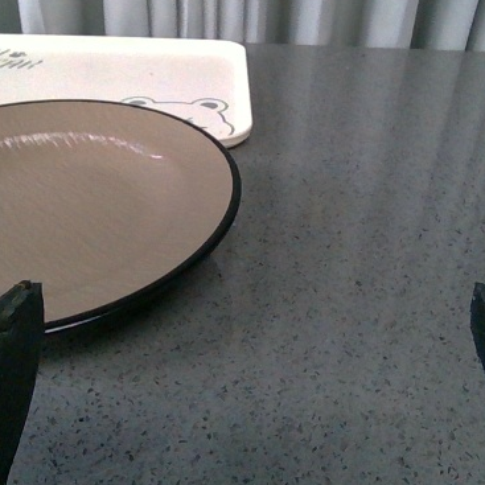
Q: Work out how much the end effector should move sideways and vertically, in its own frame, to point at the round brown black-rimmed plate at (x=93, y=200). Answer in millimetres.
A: The in-plane displacement from the gripper axis to the round brown black-rimmed plate at (x=93, y=200) amounts to 77 mm to the left and 103 mm down.
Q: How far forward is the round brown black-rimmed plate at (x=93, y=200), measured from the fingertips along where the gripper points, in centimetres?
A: It's 19.8 cm.
